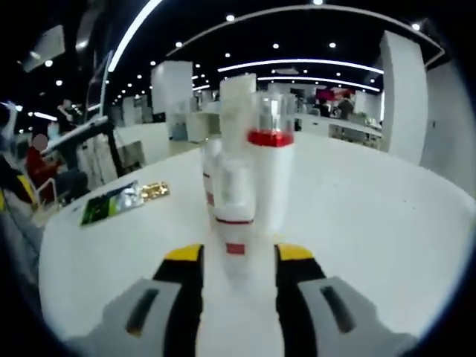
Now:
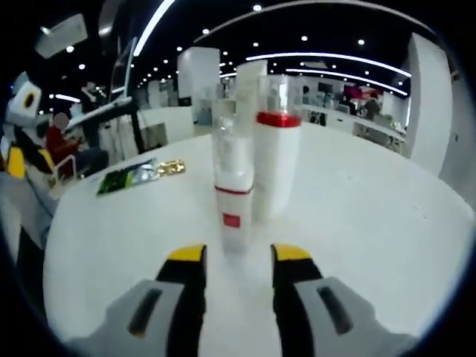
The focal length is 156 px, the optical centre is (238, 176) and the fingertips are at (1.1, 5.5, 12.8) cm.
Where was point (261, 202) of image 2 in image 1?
[260, 221]
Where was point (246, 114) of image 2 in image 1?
[234, 133]
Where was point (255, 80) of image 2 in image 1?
[244, 98]
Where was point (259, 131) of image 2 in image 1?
[252, 151]
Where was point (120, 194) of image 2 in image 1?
[105, 223]
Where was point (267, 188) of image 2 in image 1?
[264, 207]
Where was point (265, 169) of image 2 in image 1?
[261, 189]
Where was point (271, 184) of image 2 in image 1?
[268, 202]
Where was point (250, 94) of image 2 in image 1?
[237, 112]
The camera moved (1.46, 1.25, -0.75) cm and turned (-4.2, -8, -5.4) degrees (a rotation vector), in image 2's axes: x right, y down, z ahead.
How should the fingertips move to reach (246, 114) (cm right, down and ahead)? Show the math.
Match in image 1: (234, 133)
Lens distortion: small
With the camera's turn undone = (234, 133) rotated by (4.2, 8, 5.4) degrees = (261, 121)
Disparity in x = 261 − 246 = 15 px
Pixels from centre = 261 − 238 = 23 px
Depth = (focal length × move right − pixels from centre × move ahead) / disparity = (156 × 1.46 − 23 × (-0.75)) / 15 = (227.76 − (-17.25)) / 15 = 245.01 / 15 = 16.3 cm
Right of the camera ≈ 0.8 cm
Down from the camera ≈ -6.8 cm
From the fingertips = (right, down, depth) − fingertips = (0.8, -6.8, 16.3) − (1.1, 5.5, 12.8) = (-0.3, -12.3, 3.5) cm
Is that point where the fingertips would close? no
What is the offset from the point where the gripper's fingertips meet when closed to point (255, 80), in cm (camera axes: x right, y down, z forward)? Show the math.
Match in image 1: (244, 98)
Lens distortion: significant, but it mostly cancels in the depth
With the camera's turn undone = (244, 98) rotated by (4.2, 8, 5.4) degrees = (275, 83)
Disparity in x = 275 − 255 = 20 px
Pixels from centre = 275 − 238 = 37 px
Depth = (focal length × move right − pixels from centre × move ahead) / disparity = (156 × 1.46 − 37 × (-0.75)) / 20 = (227.76 − (-27.75)) / 20 = 255.51 / 20 = 12.8 cm
Right of the camera ≈ 1.6 cm
Down from the camera ≈ -9.2 cm
From the fingertips = (right, down, depth) − fingertips = (1.6, -9.2, 12.8) − (1.1, 5.5, 12.8) = (0.5, -14.7, 0.0) cm
Is that point where the fingertips would close? no
